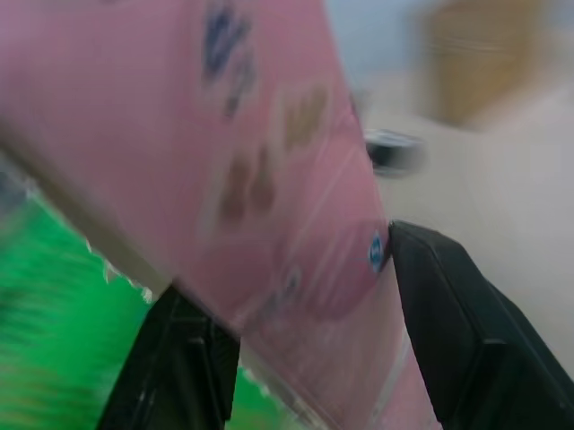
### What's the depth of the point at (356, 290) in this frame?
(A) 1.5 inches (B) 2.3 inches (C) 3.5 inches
C

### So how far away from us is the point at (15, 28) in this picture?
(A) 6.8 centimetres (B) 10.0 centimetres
A

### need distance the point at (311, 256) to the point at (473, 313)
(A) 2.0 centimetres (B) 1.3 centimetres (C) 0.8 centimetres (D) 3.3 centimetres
D

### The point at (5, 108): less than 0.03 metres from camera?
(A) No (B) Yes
A

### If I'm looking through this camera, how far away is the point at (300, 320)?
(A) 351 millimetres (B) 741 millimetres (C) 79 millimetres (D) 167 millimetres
C

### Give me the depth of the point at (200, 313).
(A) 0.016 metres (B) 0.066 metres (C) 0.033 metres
B

